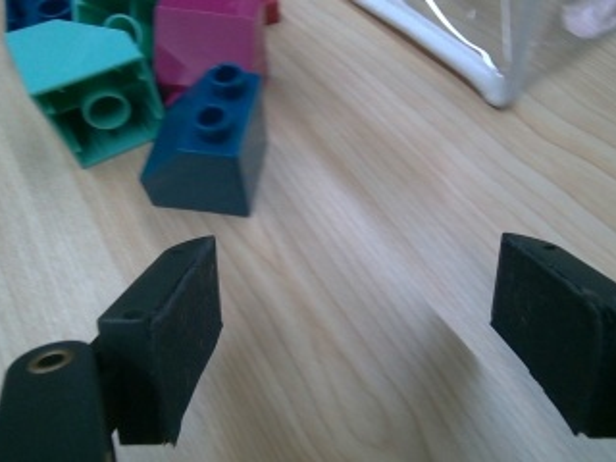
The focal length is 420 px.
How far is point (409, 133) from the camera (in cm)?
15.0
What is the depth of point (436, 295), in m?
0.120
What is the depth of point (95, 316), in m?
0.113
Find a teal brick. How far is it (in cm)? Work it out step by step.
Position in the image: (93, 81)
Edges: (39, 105), (142, 54)
Size in pixels = √((142 − 39)² + (105 − 54)²) = 115 px
Physical size ≈ 3.2 cm
Depth = focal length × physical size ÷ size in pixels = 420 × 3.2 ÷ 115 = 11.7 cm
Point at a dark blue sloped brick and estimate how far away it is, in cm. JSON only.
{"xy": [205, 145], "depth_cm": 11.0}
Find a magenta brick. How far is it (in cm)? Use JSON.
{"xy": [208, 37], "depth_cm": 12.6}
